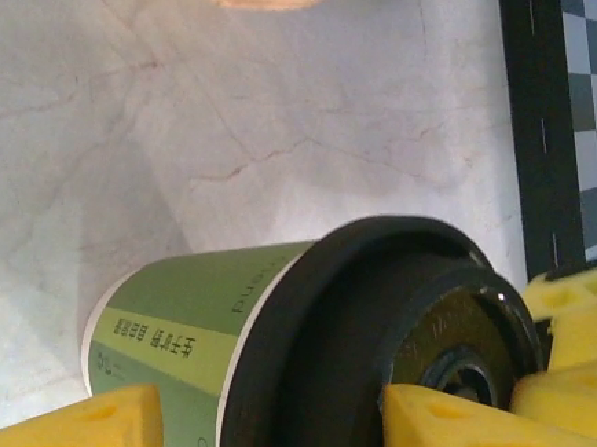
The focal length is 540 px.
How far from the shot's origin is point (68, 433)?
7.1 cm

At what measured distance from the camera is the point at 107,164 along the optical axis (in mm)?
186

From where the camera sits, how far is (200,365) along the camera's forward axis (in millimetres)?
115

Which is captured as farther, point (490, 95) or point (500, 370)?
point (490, 95)

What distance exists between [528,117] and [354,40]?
172 mm

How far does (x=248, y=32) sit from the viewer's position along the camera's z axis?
0.753 ft

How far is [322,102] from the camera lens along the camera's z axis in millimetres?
260

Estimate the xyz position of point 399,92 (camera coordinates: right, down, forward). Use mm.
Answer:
(56, -73, 303)

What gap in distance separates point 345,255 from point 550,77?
327 mm

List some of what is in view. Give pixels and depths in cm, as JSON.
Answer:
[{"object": "cup wall", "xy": [175, 332], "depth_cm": 13.0}]

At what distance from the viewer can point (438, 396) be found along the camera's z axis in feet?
0.28

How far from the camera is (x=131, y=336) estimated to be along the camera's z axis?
0.15 metres

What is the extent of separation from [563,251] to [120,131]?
0.32m

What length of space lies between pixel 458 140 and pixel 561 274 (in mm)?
188

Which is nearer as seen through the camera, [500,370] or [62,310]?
[500,370]

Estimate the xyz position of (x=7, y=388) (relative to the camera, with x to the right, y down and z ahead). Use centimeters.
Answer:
(-9.0, 5.1, 16.2)

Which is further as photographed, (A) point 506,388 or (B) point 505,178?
(B) point 505,178

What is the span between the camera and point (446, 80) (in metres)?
0.34
